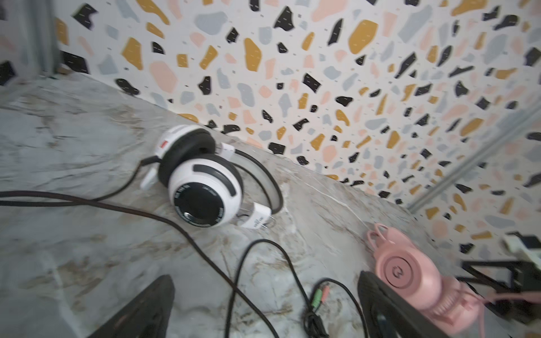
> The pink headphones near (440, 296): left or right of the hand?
Right
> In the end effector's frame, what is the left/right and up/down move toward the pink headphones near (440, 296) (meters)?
Right by 0.308 m and down by 0.234 m
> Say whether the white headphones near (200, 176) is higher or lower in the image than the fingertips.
Higher
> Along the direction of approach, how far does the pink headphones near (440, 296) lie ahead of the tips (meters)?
About 0.144 m
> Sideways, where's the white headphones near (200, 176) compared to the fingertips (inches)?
Left by 3.1 in
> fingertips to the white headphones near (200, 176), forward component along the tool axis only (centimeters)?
About 14.7 cm
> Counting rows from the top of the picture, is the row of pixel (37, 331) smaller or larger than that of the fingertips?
Larger
